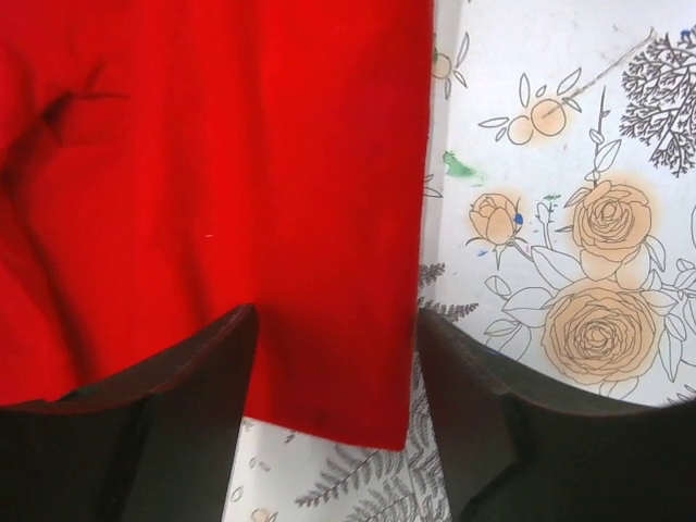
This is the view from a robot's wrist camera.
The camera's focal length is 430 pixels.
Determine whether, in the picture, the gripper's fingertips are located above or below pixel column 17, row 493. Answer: The gripper's fingertips appear above pixel column 17, row 493 in the picture.
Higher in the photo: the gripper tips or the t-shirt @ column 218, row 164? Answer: In the photo, the t-shirt @ column 218, row 164 appears higher than the gripper tips.
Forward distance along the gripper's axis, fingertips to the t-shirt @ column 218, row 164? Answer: Only counting the approach direction, the t-shirt @ column 218, row 164 is forward of the fingertip plane by 0.049 meters.
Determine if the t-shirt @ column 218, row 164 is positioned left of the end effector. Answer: Yep.
